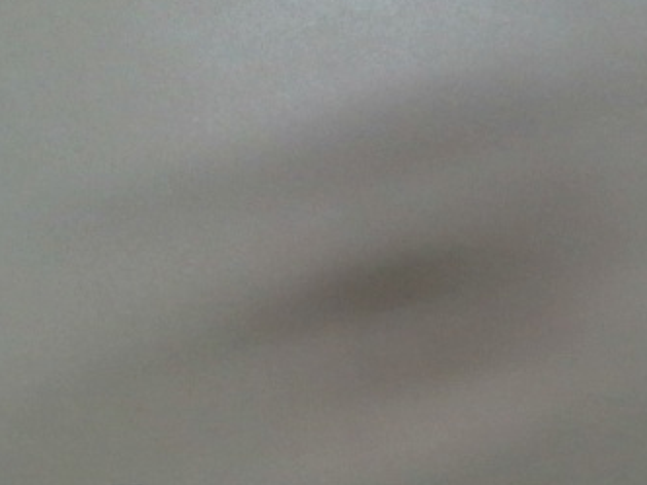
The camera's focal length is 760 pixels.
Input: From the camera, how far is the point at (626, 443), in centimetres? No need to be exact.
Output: Around 40 centimetres.
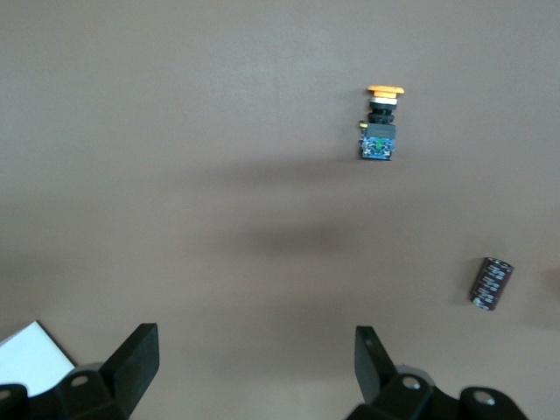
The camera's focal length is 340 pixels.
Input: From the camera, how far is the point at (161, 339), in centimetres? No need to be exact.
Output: Around 49 centimetres.
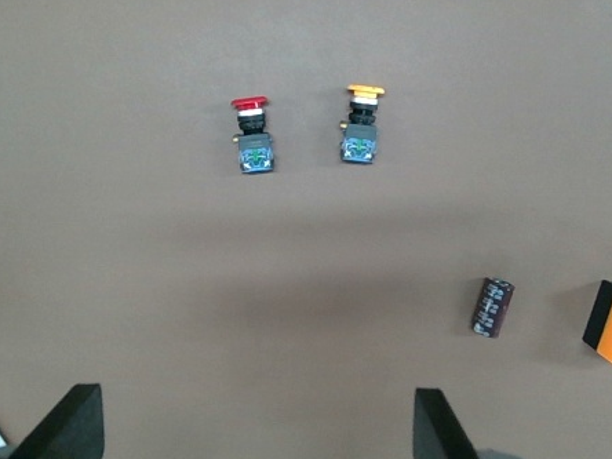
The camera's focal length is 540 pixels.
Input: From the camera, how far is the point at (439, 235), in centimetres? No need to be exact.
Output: Around 60 centimetres.
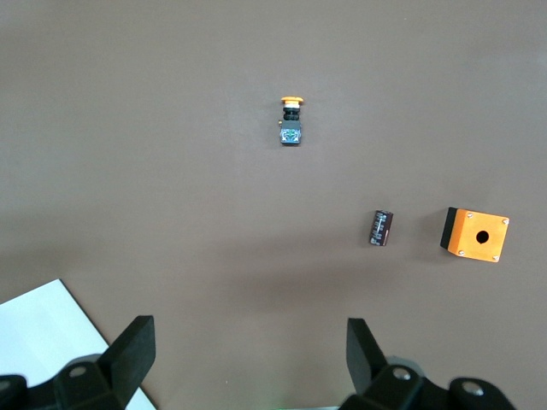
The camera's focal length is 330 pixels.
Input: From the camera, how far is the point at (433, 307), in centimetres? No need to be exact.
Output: Around 63 centimetres.
